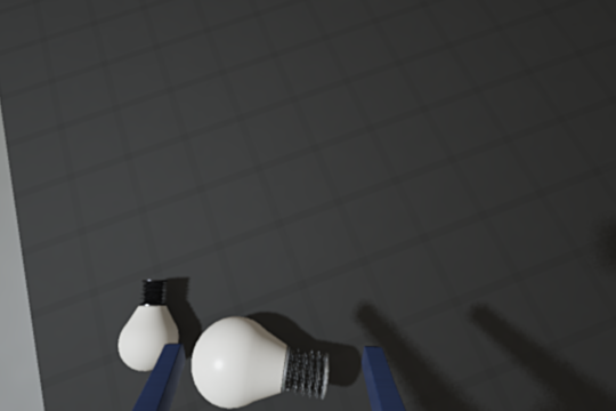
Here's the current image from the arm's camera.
**Question:** Range to the bulb at column 252, row 364?
**Answer:** 18.2 cm

**Question:** What is the vertical displacement of pixel column 434, row 78 from the gripper axis in the tool frame?
**Answer:** up: 7.0 cm

**Question:** How far left or right should I steer the arm to line up with the bulb at column 147, row 329?
**Answer:** left: 8.1 cm

**Question:** Should the hand be moved left or right to match up with the bulb at column 252, row 364?
**Answer:** left

**Question:** Which of pixel column 509, row 324 and pixel column 362, row 282 is closer to the fingertips?
**Answer:** pixel column 362, row 282

**Question:** Tell me whether the bulb at column 252, row 364 is above or below the gripper axis in the wrist view, and how far.
**Answer:** down: 6.3 cm

**Question:** am i left of pixel column 434, row 78
(Y/N)
**Answer:** Y

